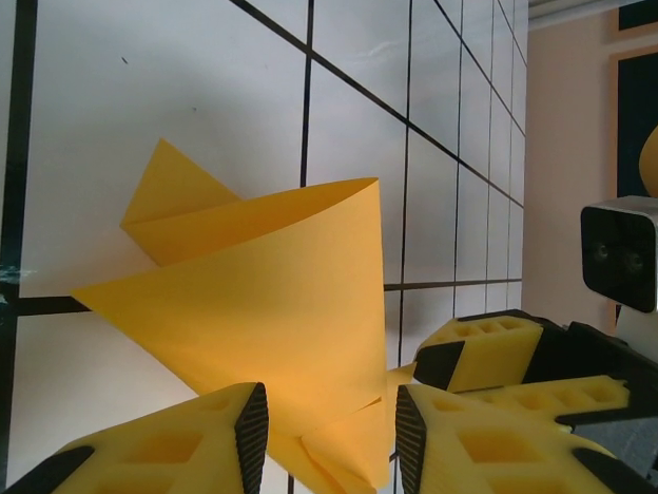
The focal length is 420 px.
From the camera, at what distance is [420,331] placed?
278 millimetres

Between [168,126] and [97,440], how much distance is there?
86 millimetres

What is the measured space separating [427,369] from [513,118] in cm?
43.5

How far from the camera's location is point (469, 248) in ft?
1.210

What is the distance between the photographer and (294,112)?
16.7cm

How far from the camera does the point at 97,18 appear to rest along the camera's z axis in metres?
0.103

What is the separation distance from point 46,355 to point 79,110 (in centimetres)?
5.8

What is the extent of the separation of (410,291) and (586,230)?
105 millimetres

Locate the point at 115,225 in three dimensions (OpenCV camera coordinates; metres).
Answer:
(-0.055, -0.006, 0.107)

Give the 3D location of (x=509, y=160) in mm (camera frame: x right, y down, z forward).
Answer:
(220, -105, 508)

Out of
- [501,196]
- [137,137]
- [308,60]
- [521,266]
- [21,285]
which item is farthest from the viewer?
[521,266]

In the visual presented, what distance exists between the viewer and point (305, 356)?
12.9cm

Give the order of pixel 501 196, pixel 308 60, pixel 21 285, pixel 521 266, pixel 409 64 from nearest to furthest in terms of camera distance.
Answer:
pixel 21 285
pixel 308 60
pixel 409 64
pixel 501 196
pixel 521 266

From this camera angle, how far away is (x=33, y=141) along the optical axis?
92 millimetres

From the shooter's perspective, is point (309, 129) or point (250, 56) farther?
point (309, 129)

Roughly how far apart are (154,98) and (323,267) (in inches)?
2.63

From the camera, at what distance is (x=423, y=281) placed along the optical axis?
281 millimetres

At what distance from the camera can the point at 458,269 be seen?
0.344 metres

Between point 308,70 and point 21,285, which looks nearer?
point 21,285

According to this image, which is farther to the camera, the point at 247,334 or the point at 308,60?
the point at 308,60

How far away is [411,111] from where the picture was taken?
0.263 meters

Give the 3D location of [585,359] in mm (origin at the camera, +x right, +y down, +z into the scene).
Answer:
(116, 51, 187)

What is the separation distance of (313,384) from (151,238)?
0.070 meters
